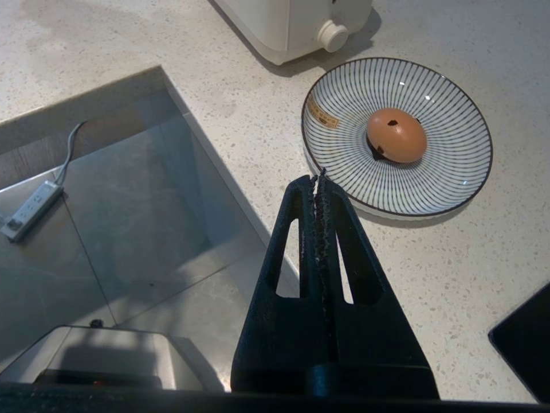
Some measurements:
Quick one: is the egg under 2.6 centimeters wide? True or false? False.
How far away does the egg sit from the point where this was shot? Round it. 32 centimeters.
Estimate the camera's range to the white two-slot toaster. Round it. 34 centimeters.
In this image, is the striped plate narrower than 7.7 centimeters? True or false? False.
What's the camera depth reading for the striped plate? Round it. 35 centimeters.
